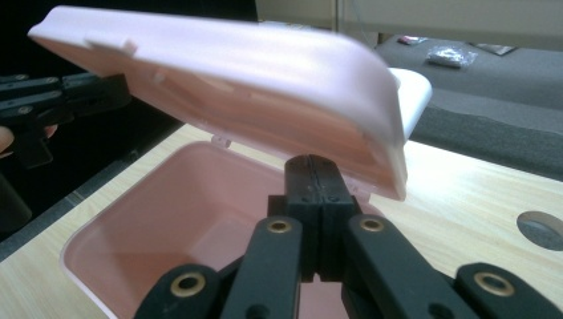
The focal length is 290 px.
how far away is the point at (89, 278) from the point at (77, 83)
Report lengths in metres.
Estimated: 0.155 metres.

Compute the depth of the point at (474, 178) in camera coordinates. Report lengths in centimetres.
The camera is 37.2 centimetres from the point at (474, 178).

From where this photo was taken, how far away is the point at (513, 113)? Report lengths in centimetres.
It's about 137.3 centimetres away.

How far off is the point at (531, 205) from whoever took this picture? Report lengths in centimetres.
33.6 centimetres from the camera.

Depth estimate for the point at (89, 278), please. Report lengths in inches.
That's 9.2 inches.

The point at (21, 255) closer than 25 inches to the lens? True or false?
True.

